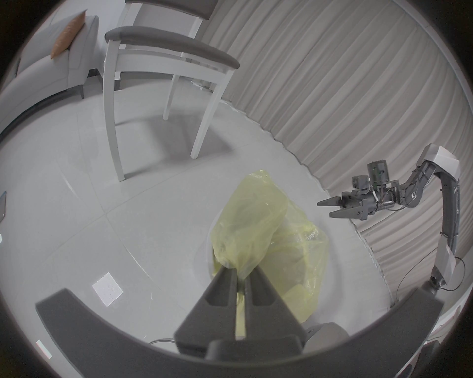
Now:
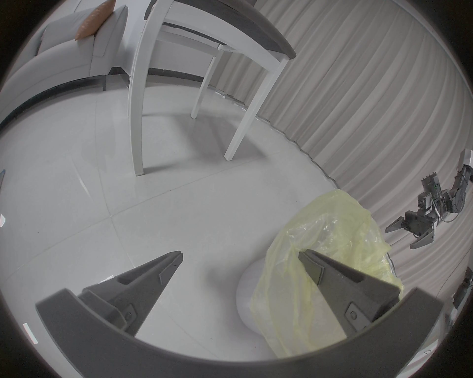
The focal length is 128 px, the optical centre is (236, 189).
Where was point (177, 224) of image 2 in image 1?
[152, 214]
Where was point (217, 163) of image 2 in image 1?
[185, 162]
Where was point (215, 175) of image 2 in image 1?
[182, 173]
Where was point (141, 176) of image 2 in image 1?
[123, 181]
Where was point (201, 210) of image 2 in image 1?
[170, 202]
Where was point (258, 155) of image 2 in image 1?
[225, 149]
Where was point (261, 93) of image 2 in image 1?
[213, 102]
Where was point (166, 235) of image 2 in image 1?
[144, 223]
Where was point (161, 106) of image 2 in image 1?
[135, 110]
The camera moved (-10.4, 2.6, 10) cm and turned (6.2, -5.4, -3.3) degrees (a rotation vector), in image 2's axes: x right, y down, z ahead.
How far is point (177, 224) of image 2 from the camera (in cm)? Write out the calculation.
In image 1: (152, 214)
Lens distortion: too large to triangulate
Estimated depth: about 27.3 cm
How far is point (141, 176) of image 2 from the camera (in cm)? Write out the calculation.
In image 1: (123, 181)
Lens distortion: too large to triangulate
Estimated depth: about 29.7 cm
